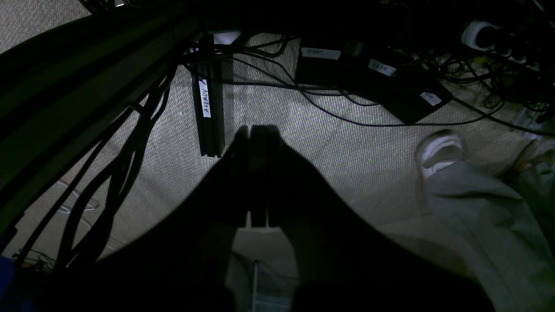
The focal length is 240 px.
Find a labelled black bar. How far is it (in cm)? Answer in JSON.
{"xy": [207, 113], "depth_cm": 64.6}
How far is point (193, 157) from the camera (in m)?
0.79
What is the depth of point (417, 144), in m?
0.70
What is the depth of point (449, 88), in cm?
59.6
